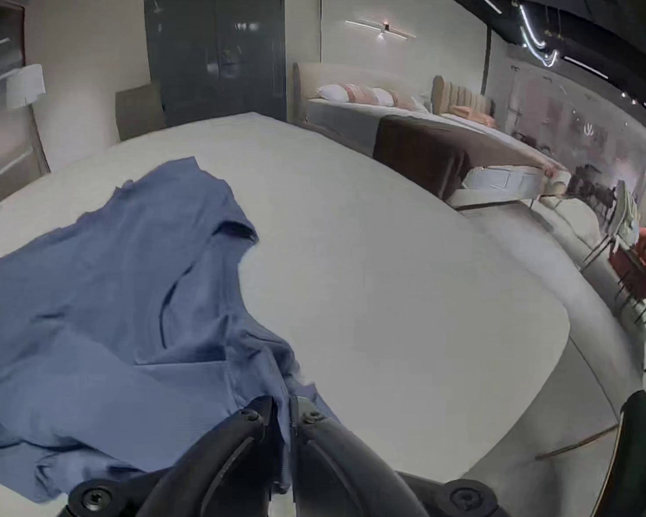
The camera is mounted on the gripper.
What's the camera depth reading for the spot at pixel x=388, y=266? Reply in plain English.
The spot at pixel x=388, y=266 sits about 0.257m away.
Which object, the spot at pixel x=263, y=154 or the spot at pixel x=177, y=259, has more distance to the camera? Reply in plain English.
That would be the spot at pixel x=263, y=154.
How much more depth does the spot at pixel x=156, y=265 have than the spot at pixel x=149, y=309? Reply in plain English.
About 0.042m.
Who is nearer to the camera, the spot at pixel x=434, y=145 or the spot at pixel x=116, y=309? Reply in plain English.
The spot at pixel x=116, y=309.
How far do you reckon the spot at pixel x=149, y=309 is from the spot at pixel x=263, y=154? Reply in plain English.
Roughly 0.446m.
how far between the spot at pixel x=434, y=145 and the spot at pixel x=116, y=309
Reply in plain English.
~1.544m
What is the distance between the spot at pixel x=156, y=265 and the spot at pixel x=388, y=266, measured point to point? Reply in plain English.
Best guess: 0.244m.
